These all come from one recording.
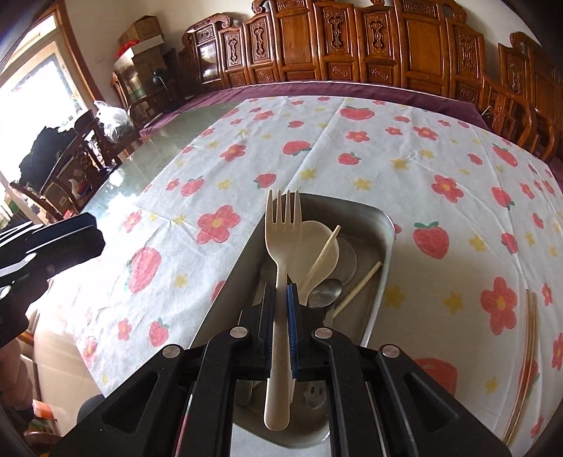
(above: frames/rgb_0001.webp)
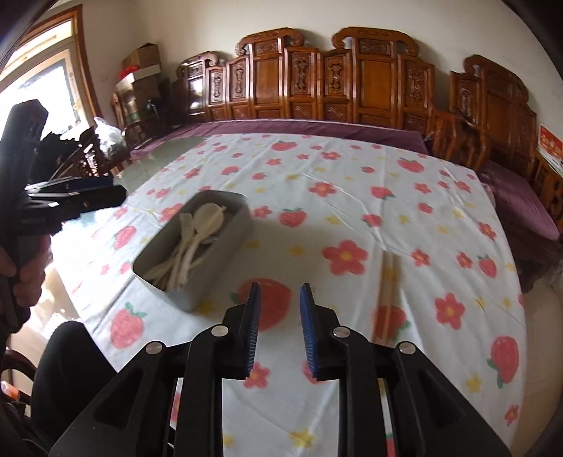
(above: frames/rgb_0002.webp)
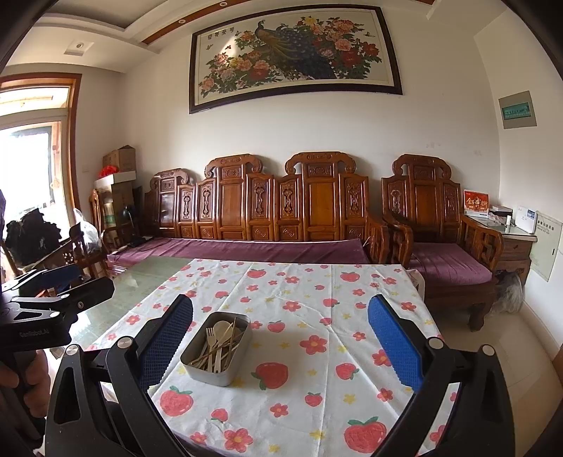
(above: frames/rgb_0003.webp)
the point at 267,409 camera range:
326 millimeters.
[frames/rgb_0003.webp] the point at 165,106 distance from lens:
1650 millimeters.
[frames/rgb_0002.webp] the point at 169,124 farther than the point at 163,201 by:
1147 millimeters.
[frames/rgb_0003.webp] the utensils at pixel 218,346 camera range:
468 millimeters.
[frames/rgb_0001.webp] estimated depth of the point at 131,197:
417 millimeters.
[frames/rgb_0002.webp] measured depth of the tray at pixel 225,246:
312 millimeters.
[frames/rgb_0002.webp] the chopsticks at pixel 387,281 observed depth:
271 millimeters.
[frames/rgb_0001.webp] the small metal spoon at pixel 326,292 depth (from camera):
199 millimeters.
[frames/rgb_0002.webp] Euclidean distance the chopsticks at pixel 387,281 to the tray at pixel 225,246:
237 millimeters.
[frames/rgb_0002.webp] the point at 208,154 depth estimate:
665 millimeters.
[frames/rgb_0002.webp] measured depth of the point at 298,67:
1048 millimeters.
